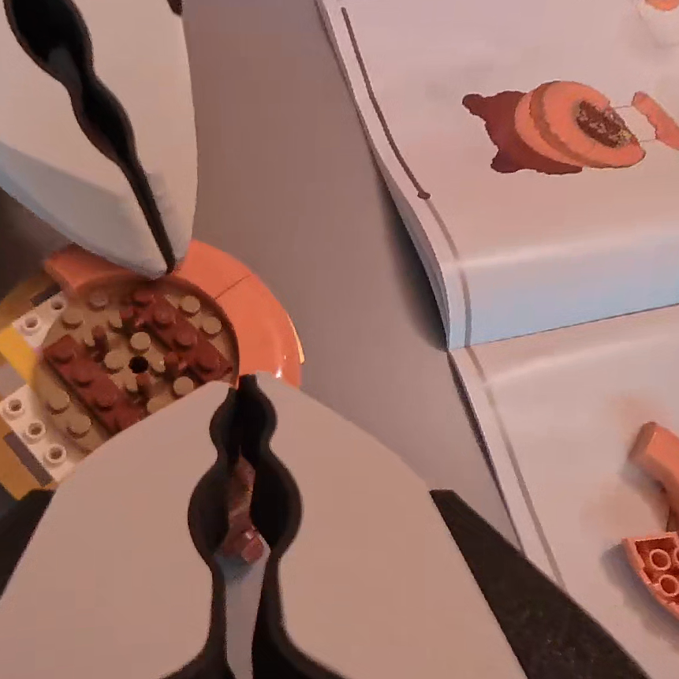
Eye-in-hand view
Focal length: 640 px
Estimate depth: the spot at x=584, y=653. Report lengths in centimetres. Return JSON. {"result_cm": 7.1}
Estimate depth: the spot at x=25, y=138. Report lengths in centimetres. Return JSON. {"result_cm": 13.6}
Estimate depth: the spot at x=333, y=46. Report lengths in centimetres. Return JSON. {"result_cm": 31.2}
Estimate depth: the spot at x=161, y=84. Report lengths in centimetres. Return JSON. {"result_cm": 15.2}
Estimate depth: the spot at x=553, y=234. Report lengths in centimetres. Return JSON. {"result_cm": 25.9}
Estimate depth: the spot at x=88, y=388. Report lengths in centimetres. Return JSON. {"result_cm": 14.1}
